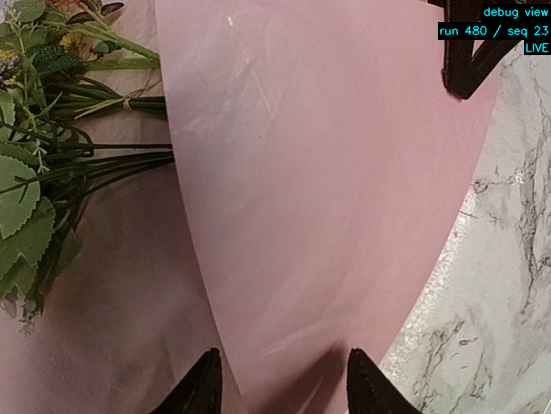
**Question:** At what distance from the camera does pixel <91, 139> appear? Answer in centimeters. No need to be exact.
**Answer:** 17

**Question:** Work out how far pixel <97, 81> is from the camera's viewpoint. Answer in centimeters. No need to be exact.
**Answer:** 18

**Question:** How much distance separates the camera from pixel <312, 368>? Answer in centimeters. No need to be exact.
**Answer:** 11

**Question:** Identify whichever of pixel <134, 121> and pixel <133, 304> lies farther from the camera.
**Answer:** pixel <134, 121>

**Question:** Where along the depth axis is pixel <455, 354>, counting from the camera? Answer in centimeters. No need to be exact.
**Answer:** 13

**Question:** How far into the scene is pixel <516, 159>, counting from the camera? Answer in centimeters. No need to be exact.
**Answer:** 15

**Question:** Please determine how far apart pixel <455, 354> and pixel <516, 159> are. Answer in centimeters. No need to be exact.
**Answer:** 13

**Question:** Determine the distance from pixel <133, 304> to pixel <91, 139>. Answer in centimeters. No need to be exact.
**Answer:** 12

